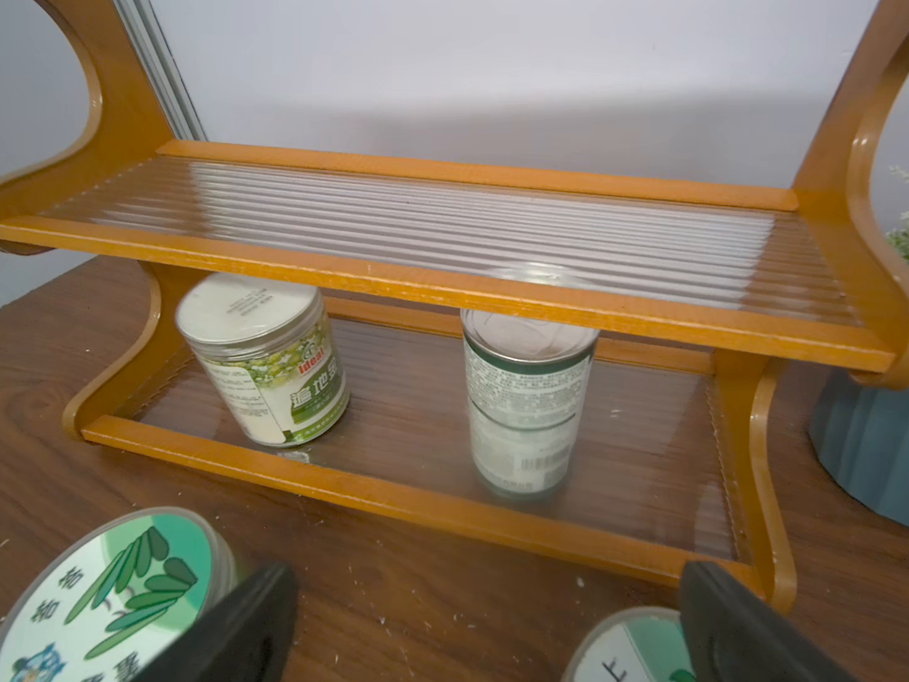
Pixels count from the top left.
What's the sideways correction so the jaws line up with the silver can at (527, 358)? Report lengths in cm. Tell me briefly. Roughly 2.7 cm to the right.
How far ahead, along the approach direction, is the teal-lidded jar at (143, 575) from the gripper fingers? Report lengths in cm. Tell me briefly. About 6.1 cm.
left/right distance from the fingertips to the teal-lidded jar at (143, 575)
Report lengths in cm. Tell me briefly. Just about 14.8 cm to the left.
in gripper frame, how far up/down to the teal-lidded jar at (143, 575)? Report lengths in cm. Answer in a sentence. You'd move 7.9 cm down.
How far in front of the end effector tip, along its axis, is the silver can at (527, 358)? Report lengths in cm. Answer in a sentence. That'd be 11.9 cm.
